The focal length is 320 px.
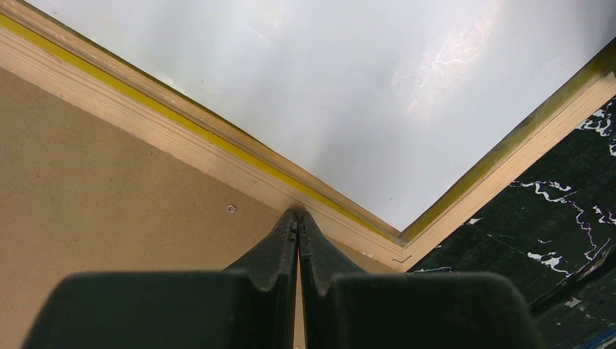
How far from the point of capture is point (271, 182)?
0.139m

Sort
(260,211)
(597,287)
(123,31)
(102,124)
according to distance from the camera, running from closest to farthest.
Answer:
(123,31)
(102,124)
(260,211)
(597,287)

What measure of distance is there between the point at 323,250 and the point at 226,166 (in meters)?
0.062

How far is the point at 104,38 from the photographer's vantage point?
0.113 metres

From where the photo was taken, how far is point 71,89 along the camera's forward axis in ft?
0.383

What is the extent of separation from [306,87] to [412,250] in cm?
10.2

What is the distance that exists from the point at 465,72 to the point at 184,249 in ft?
0.541

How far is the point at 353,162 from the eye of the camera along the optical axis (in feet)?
0.466

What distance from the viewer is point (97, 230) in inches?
6.63

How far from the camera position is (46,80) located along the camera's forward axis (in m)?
0.115

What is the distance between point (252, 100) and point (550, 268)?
0.731 feet

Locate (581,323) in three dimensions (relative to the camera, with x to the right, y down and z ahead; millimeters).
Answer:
(221, 116, 246)

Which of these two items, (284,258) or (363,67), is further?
(363,67)

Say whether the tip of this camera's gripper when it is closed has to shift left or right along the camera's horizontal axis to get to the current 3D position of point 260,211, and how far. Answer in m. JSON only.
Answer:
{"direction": "left", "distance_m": 0.020}

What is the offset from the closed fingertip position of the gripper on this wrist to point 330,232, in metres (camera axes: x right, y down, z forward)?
(0.017, 0.009, 0.006)

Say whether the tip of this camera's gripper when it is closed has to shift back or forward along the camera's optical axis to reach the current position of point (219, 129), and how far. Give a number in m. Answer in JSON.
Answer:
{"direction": "back", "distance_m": 0.018}

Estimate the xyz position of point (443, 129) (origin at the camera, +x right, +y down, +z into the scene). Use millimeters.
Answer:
(61, -21, 135)

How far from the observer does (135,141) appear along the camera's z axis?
0.143 metres

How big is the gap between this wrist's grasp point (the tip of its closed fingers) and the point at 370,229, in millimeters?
38

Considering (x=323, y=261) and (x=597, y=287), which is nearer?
(x=323, y=261)

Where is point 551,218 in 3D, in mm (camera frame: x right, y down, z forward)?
(148, 24, 184)

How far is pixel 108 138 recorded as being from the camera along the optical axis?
0.467ft

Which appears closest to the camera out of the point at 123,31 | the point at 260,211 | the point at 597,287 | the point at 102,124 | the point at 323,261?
the point at 323,261

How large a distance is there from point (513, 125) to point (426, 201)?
0.050m

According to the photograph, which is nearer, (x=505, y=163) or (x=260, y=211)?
(x=505, y=163)

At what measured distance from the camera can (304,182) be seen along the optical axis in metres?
0.146

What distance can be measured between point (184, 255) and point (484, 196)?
6.39 inches
